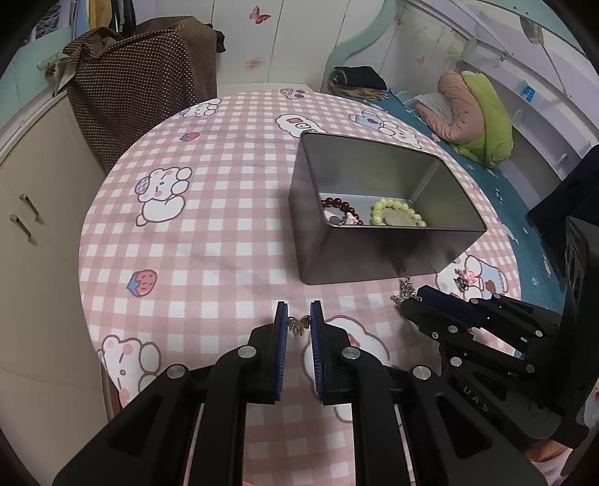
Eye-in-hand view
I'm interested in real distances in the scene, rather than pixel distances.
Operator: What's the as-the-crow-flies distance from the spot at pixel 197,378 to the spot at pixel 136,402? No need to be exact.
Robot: Roughly 3 centimeters.
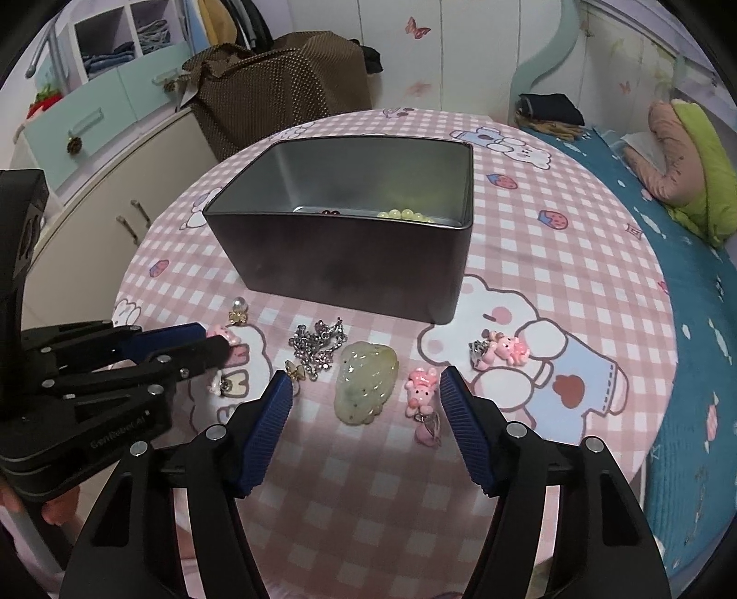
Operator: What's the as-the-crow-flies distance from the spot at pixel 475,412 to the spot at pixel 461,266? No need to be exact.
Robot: Roughly 7 centimeters.
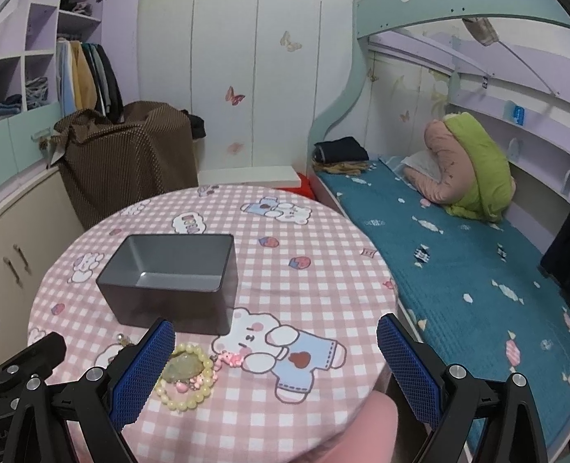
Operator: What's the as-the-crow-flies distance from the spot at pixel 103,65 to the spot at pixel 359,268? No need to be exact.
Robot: Roughly 165 centimeters.
